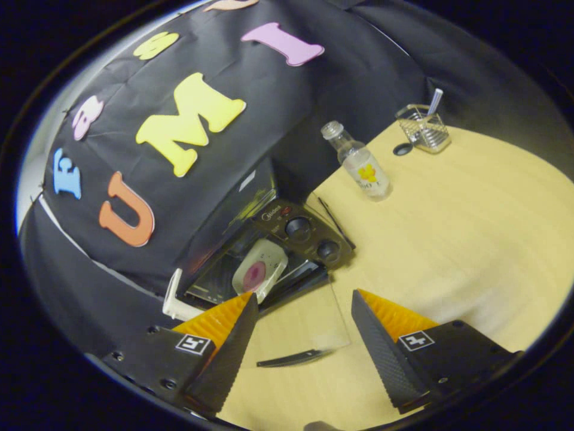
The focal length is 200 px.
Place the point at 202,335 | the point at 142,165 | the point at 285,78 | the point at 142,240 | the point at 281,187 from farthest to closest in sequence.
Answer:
the point at 142,240 > the point at 142,165 > the point at 285,78 > the point at 281,187 > the point at 202,335

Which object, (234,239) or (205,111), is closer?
(234,239)

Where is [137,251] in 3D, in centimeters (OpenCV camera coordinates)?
(-70.3, 17.9, 67.6)

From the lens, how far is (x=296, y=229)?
10.23 inches

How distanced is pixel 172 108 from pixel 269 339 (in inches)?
33.46

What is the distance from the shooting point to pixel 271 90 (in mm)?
504

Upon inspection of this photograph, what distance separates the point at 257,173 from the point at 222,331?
0.37 m

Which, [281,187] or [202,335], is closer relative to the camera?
[202,335]

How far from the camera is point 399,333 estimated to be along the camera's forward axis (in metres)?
0.07

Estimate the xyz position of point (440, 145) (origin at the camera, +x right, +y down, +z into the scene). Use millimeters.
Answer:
(326, -176, 284)

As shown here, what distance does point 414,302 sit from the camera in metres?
0.19

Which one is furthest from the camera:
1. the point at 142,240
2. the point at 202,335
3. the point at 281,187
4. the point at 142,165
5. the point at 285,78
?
the point at 142,240

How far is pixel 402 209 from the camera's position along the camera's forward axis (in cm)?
31.2

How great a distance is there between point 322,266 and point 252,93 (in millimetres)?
622

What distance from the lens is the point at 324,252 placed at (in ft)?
0.96

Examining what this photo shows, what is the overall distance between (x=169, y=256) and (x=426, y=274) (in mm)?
883

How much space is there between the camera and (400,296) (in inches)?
8.47

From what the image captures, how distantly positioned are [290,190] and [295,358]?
30.8cm

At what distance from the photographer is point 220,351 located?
65 mm

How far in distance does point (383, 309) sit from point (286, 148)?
0.61 metres

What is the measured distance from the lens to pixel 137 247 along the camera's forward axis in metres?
0.67

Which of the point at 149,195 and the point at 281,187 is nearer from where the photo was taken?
the point at 281,187

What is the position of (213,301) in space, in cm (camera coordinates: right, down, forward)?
(-17.1, 22.0, 37.4)
